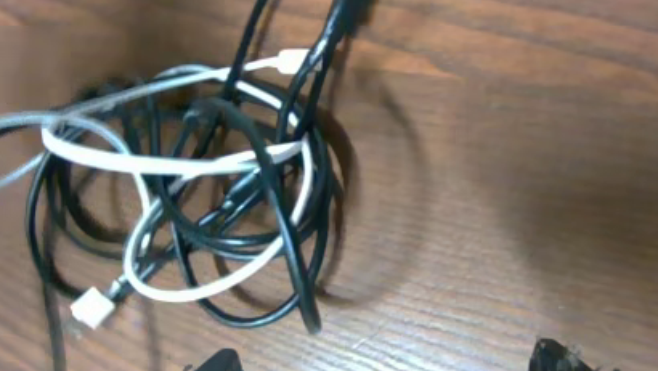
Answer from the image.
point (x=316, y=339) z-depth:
21 centimetres
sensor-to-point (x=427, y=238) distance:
20 centimetres
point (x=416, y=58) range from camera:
22 centimetres
